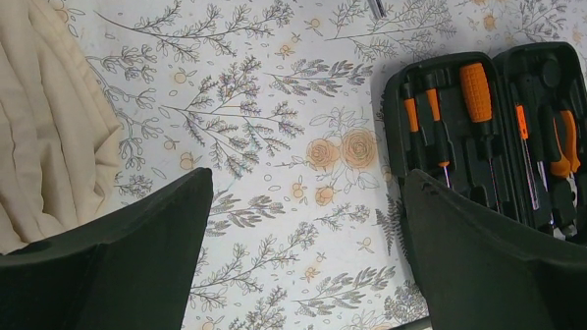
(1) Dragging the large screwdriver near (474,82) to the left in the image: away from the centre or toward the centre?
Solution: toward the centre
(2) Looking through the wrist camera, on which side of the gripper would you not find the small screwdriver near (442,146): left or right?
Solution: left
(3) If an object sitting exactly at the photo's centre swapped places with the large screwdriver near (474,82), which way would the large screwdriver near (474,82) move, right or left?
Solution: left
